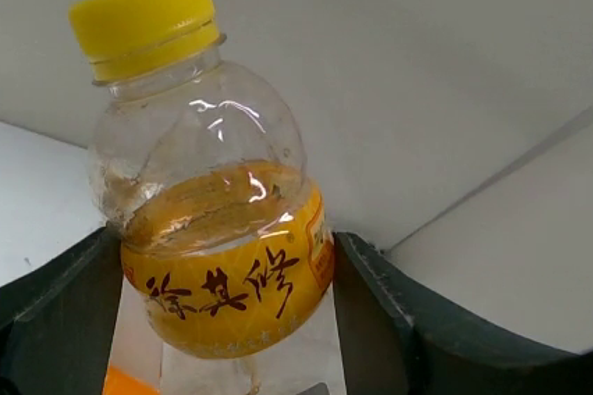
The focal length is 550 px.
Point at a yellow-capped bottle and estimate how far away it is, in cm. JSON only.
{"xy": [209, 198], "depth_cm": 12.1}
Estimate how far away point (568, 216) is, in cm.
70.5
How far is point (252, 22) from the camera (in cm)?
54.4
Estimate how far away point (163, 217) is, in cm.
12.2
